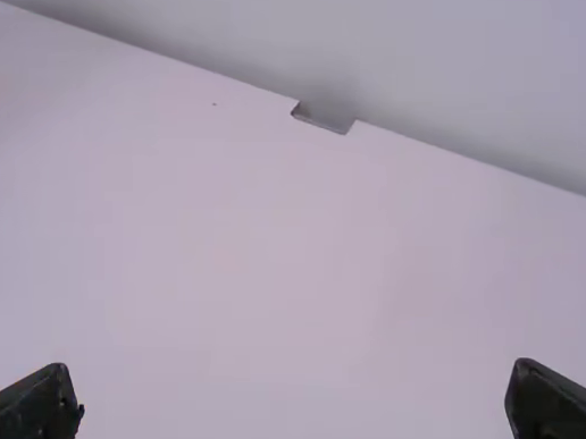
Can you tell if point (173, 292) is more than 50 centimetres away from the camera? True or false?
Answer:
false
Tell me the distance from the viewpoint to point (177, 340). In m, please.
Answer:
I'd estimate 0.306 metres.
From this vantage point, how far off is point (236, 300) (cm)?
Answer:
Around 32.9 centimetres.
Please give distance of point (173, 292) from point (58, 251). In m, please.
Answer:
approx 0.101 metres
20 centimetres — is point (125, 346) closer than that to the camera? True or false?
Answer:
false
